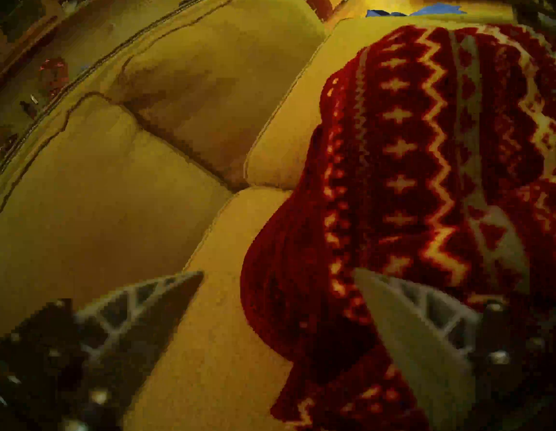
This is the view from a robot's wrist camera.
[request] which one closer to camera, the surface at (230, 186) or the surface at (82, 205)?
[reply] surface at (82, 205)
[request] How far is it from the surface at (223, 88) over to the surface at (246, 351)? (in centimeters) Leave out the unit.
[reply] 42.2
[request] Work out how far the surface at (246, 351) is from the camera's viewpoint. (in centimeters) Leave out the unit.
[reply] 20.1
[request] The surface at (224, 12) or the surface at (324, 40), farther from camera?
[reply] surface at (324, 40)
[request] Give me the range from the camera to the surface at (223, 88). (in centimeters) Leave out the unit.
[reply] 41.6
